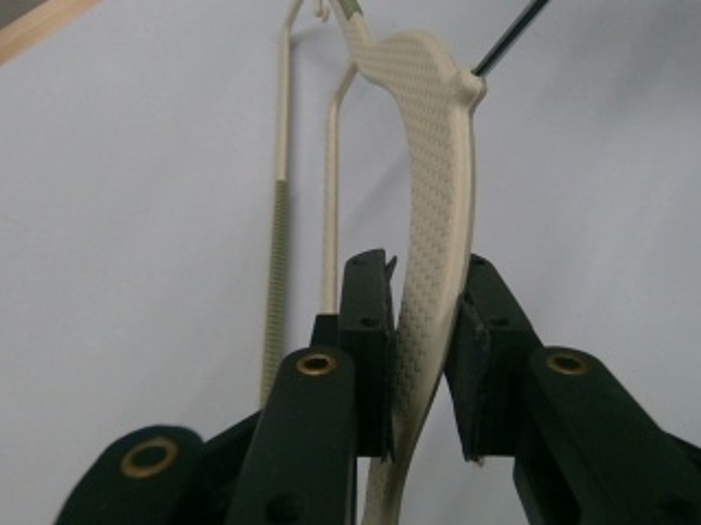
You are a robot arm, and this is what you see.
Pixel (697, 66) has a depth from the camera of twenty-four centimetres.
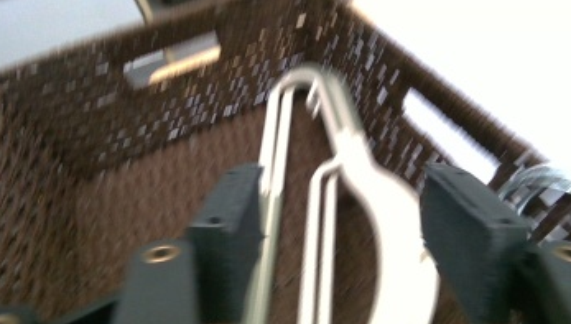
Pixel (124, 259) has a depth from the camera of twenty-eight centimetres.
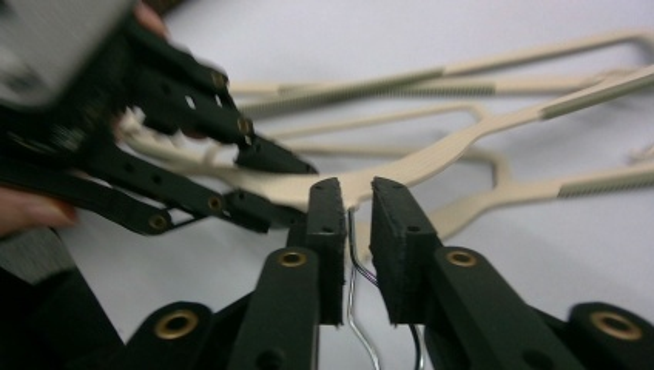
Pixel (378, 184) has a depth from the camera of ten centimetres.
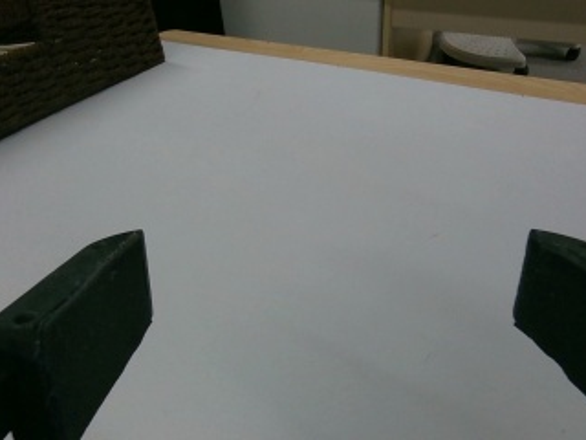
The basket wall @ (10, 101) has a depth from the camera of forty centimetres.
